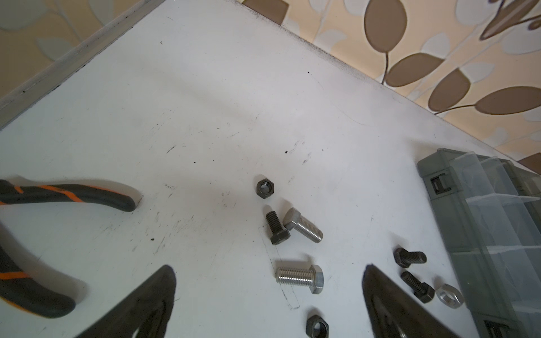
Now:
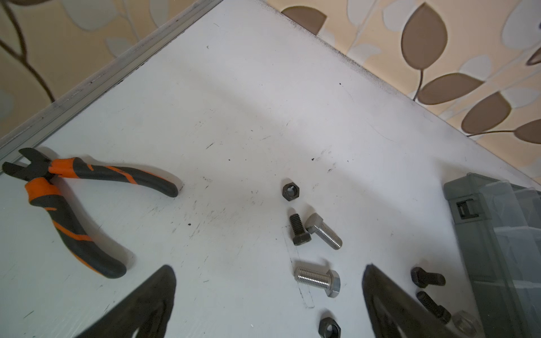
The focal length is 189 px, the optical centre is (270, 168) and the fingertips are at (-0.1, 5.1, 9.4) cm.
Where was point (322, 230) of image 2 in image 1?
[301, 224]
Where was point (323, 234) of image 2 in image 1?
[302, 229]
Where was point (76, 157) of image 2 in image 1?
[1, 180]
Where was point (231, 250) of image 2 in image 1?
[204, 261]
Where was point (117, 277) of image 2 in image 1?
[62, 315]
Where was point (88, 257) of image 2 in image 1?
[21, 298]
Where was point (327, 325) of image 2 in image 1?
[314, 323]
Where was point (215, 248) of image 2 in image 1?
[185, 261]
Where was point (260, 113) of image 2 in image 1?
[226, 108]
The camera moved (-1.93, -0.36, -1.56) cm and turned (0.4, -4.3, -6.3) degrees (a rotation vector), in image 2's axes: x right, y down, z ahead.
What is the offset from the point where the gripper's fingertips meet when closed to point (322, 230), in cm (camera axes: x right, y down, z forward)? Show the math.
In image 1: (301, 224)
Lens distortion: small
With the camera's turn undone = (301, 224) rotated by (-0.4, 4.3, 6.3) degrees = (309, 230)
Parallax in x = 309 - 322 = -13 px
Pixels from centre = 309 - 270 = 39 px
Depth = (focal length * move right - pixels from centre * move ahead) / parallax = (189 * (-1.93) - 39 * (-1.56)) / (-13) = (-364.77 - (-60.84)) / (-13) = -303.93 / (-13) = 23.4 cm
Right of the camera ≈ 6.5 cm
Down from the camera ≈ 7.1 cm
Offset = (right, down, depth) - fingertips = (6.5, 7.1, 23.4) - (-0.1, 5.1, 9.4) = (6.6, 2.0, 14.0) cm
Between the fingers? no
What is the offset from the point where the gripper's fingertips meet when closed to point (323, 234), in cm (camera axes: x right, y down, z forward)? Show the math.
In image 1: (302, 229)
Lens distortion: small
With the camera's turn undone = (302, 229) rotated by (-0.4, 4.3, 6.3) degrees = (310, 235)
Parallax in x = 310 - 323 = -13 px
Pixels from centre = 310 - 270 = 40 px
Depth = (focal length * move right - pixels from centre * move ahead) / parallax = (189 * (-1.93) - 40 * (-1.56)) / (-13) = (-364.77 - (-62.4)) / (-13) = -302.37 / (-13) = 23.3 cm
Right of the camera ≈ 6.5 cm
Down from the camera ≈ 7.6 cm
Offset = (right, down, depth) - fingertips = (6.5, 7.6, 23.3) - (-0.1, 5.1, 9.4) = (6.6, 2.5, 13.9) cm
Between the fingers? no
